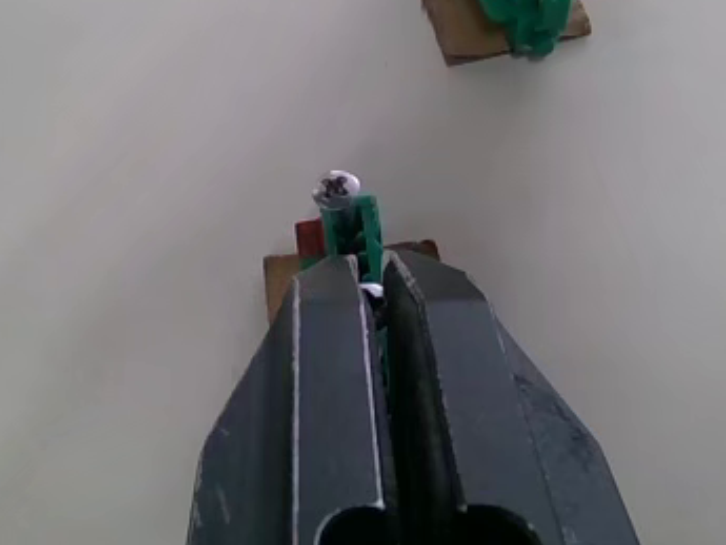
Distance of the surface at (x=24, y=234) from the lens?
Its depth is about 13.2 centimeters.
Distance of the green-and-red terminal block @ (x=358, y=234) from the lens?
Its depth is about 11.5 centimeters.
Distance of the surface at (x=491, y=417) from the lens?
Its depth is about 6.9 centimeters.
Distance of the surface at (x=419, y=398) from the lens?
Its depth is about 7.4 centimeters.
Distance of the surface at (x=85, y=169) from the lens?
Its depth is about 13.6 centimeters.
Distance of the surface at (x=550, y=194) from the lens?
Its depth is about 12.9 centimeters.
